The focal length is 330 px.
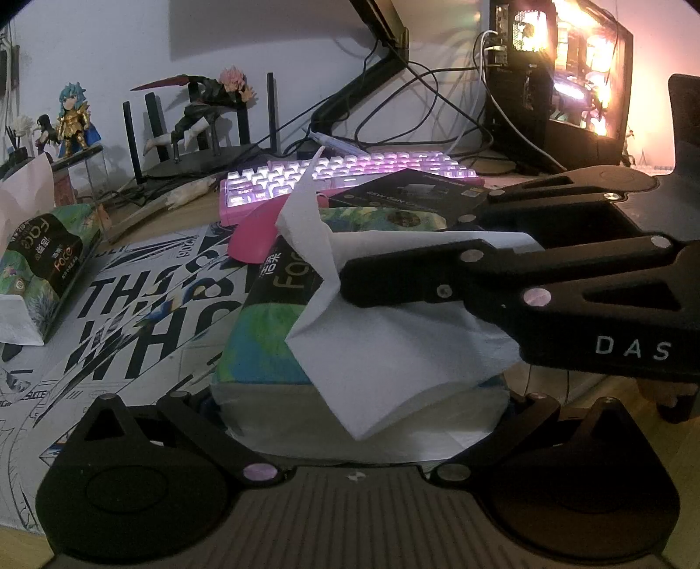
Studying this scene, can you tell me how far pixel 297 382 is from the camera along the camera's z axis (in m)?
0.092

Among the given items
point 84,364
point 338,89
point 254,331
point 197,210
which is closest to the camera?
point 254,331

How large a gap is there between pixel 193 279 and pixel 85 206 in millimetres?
150

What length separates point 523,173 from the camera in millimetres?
533

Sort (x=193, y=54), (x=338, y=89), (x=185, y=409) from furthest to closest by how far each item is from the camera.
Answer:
1. (x=338, y=89)
2. (x=193, y=54)
3. (x=185, y=409)

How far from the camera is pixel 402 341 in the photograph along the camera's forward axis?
0.097 metres

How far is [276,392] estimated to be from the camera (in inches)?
3.68

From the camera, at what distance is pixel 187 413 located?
0.080 meters

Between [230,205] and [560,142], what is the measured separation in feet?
2.056

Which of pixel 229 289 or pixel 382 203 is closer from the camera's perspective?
pixel 229 289

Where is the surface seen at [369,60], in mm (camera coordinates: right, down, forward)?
(16, -461, 502)

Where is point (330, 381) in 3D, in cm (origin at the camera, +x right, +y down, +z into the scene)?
(-0.9, 2.3, 9.2)

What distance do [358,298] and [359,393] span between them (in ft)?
0.095

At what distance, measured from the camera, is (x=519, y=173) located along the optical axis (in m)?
0.532

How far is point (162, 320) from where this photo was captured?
0.188 meters

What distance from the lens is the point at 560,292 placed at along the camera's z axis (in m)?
0.066

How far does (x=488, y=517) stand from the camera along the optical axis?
4.6 centimetres

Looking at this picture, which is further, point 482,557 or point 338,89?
point 338,89

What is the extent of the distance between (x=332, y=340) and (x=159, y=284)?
0.194 m

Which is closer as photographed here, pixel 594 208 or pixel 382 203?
pixel 594 208

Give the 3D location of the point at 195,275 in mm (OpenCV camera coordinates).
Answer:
(-128, -21, 231)

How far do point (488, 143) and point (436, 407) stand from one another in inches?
25.22

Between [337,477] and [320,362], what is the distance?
42 mm
